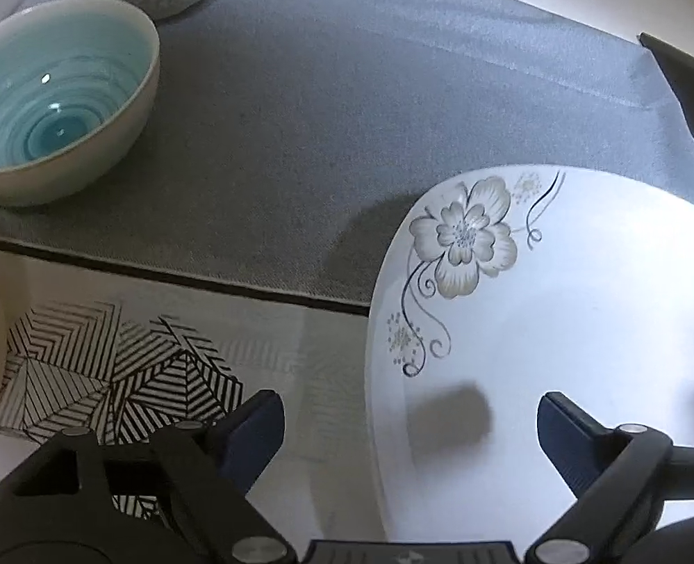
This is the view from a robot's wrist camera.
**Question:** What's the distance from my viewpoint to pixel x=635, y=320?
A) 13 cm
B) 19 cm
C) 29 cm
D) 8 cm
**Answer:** B

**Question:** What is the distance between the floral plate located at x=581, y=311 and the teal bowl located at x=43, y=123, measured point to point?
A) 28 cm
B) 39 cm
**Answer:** A

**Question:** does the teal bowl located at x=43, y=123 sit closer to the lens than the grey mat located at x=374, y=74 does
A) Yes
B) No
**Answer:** A

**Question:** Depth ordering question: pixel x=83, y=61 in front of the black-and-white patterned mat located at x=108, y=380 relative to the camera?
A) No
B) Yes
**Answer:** A

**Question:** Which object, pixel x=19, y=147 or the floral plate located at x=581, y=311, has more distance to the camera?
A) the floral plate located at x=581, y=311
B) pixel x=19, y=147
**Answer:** B

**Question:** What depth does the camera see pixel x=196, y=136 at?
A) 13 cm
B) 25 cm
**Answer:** B

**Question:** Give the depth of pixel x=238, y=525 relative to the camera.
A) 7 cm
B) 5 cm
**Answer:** A

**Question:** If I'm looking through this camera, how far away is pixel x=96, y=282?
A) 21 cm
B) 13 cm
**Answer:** A

